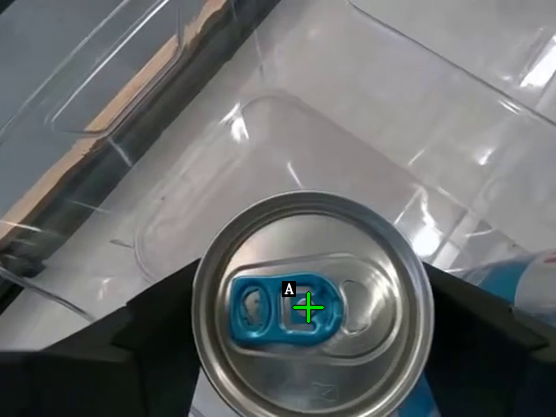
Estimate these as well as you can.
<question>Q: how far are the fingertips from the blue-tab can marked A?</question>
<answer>0.035 m</answer>
